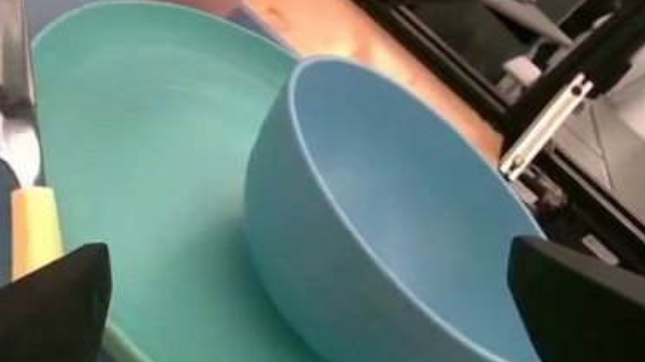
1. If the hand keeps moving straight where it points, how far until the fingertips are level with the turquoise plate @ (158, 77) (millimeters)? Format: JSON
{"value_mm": 203}
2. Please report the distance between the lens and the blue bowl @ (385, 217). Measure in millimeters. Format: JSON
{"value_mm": 289}
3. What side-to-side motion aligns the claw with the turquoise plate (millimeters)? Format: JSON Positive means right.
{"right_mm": -62}
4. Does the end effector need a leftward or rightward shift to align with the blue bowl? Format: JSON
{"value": "right"}
